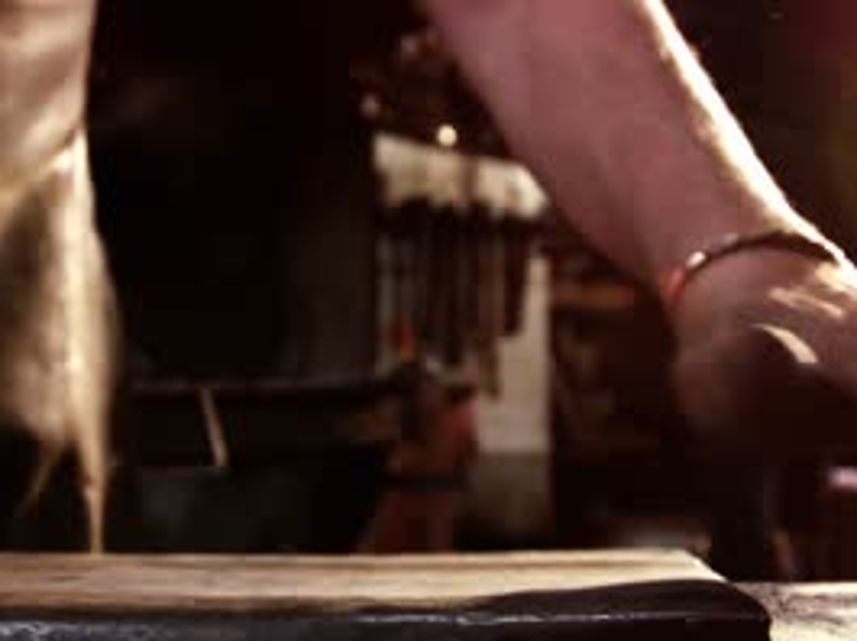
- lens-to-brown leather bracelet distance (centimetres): 77.7
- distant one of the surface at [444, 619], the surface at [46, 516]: surface at [46, 516]
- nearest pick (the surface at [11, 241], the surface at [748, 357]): surface at [748, 357]
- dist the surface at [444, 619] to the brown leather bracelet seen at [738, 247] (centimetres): 23.9
